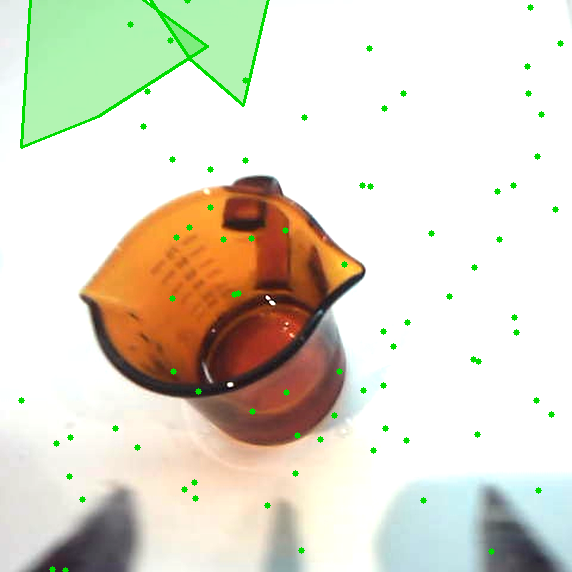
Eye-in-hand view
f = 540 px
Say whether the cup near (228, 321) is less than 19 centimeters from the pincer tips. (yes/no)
yes
